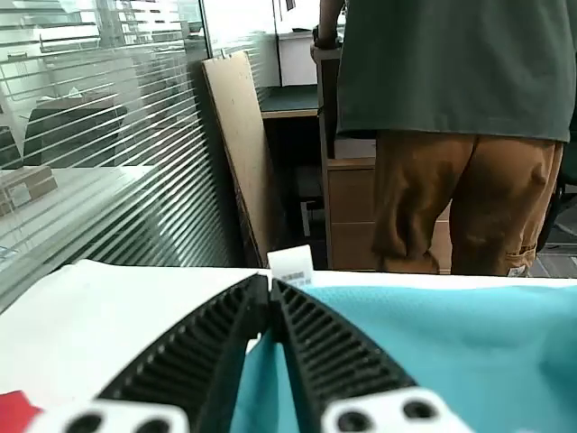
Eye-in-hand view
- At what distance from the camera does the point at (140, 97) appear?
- Approximately 1.000 meters.
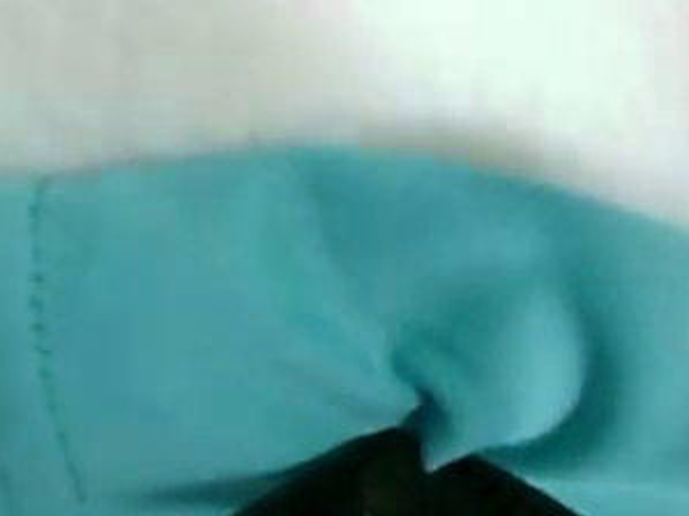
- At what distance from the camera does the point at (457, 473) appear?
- Approximately 0.123 meters.
